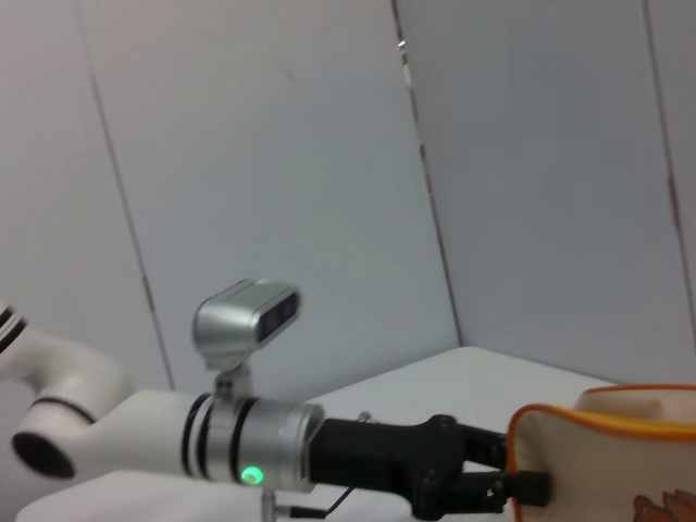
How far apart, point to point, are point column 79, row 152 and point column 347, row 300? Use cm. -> approximately 39.6 centimeters
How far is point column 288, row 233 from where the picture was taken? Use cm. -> approximately 90.0 centimeters
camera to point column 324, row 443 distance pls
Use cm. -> approximately 44.6 centimeters
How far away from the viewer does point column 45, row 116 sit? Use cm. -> approximately 78.5 centimeters
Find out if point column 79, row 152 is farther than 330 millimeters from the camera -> yes
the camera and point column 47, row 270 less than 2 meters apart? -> yes
